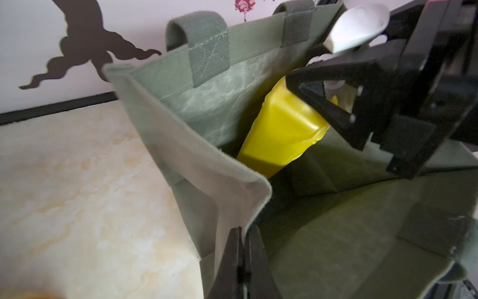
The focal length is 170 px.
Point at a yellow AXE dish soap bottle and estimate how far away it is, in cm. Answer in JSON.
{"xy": [289, 126], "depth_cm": 16.8}
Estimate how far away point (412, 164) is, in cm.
9.7
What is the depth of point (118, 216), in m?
0.29
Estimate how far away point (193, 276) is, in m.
0.29
